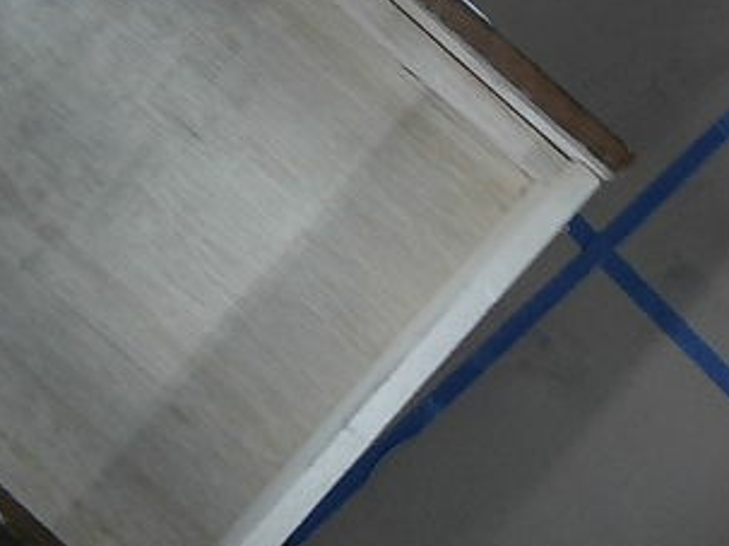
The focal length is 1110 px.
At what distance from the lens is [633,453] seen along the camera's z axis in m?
0.511

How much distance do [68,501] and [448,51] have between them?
0.672 ft

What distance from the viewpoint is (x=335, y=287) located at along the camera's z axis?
1.282 ft

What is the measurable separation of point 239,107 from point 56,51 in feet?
0.212

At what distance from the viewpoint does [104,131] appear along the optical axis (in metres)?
0.390

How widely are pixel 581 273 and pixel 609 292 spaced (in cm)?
1.6

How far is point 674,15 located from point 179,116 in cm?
22.6

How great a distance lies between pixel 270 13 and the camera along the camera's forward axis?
38.0 cm

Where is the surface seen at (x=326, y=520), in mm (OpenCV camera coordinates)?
(-17, 113, 533)

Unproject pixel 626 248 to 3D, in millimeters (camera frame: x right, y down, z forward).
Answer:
(118, -10, 495)

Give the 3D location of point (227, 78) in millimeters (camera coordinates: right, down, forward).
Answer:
(-47, -67, 385)

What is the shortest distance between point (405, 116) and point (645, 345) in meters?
0.187

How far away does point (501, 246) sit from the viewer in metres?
0.350

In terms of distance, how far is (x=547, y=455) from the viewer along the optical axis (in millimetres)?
516

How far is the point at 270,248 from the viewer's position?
0.391 meters

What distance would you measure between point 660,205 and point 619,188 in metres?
0.020

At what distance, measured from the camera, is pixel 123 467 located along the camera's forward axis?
404 millimetres

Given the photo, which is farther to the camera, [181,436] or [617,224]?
[617,224]

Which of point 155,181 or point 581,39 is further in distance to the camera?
point 581,39

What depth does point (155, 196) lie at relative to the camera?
392mm

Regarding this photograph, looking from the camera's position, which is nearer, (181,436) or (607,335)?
(181,436)
